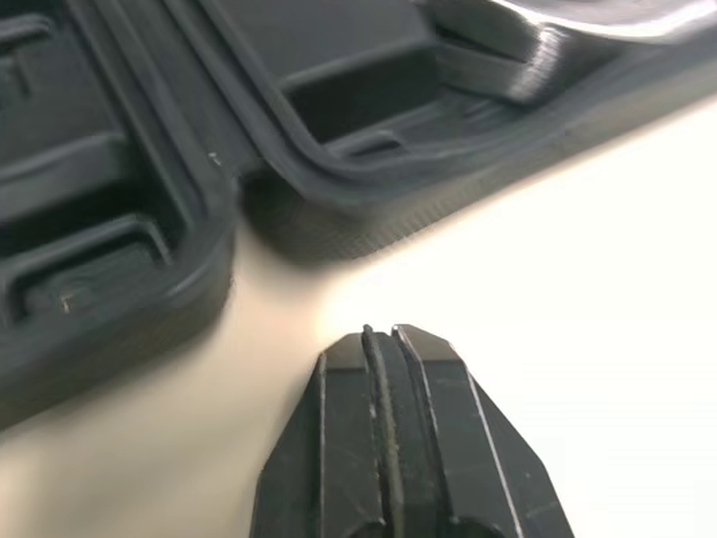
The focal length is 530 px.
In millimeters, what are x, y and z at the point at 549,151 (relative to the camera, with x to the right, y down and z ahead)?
(40, -24, 111)

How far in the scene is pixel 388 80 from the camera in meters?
0.114

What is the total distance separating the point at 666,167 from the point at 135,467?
139mm

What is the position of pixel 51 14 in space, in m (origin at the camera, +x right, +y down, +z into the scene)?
(-0.064, -0.053, 0.110)

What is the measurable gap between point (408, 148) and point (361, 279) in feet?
0.100

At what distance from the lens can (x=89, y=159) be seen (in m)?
0.096

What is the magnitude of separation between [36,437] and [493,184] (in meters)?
0.096

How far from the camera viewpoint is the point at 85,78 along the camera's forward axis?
0.103 metres

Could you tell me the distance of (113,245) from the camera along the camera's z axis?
97 millimetres

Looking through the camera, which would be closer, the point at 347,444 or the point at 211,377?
the point at 347,444

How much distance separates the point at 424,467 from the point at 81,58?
101 millimetres

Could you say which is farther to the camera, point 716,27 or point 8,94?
point 716,27

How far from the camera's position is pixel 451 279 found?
11.0 cm

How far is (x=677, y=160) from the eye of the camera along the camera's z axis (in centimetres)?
13.7

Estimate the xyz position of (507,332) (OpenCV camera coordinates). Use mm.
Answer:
(30, 13, 106)

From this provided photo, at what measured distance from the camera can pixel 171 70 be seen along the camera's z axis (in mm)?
101

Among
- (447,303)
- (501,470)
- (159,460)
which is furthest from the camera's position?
(447,303)

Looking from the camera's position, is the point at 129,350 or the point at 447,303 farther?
the point at 447,303

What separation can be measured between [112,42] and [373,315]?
2.87 inches

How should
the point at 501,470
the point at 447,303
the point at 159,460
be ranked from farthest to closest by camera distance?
the point at 447,303, the point at 159,460, the point at 501,470

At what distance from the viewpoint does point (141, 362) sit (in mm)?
89

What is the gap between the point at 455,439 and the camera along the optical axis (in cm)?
6.3

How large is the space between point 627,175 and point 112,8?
122 millimetres
